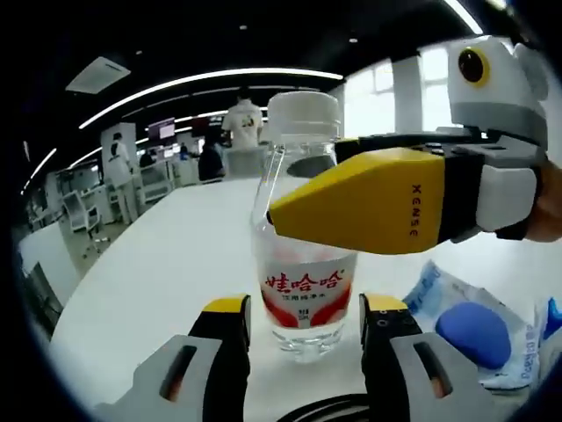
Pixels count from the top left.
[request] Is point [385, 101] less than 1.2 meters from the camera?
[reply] No.
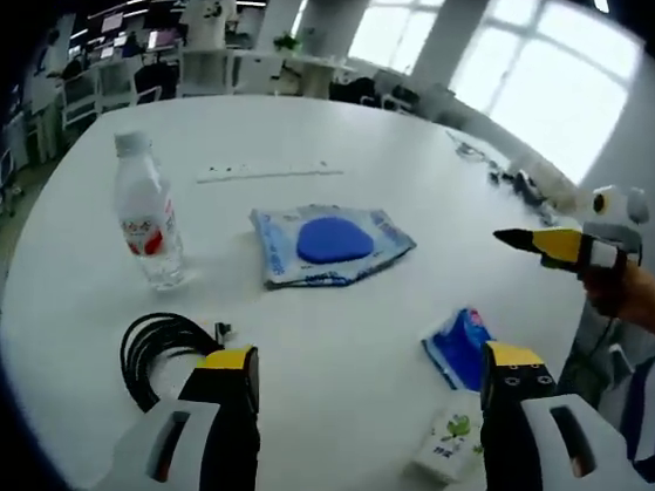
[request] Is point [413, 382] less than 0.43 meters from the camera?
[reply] Yes.
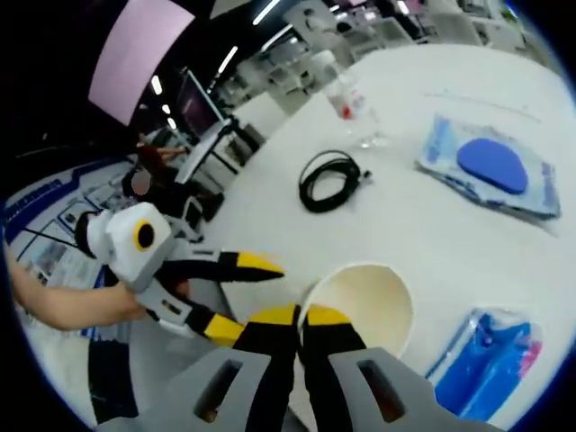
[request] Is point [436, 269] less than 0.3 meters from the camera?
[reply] Yes.
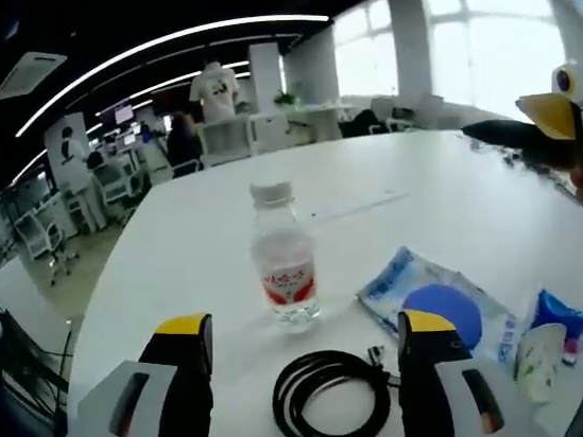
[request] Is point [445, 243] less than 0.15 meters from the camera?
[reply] No.
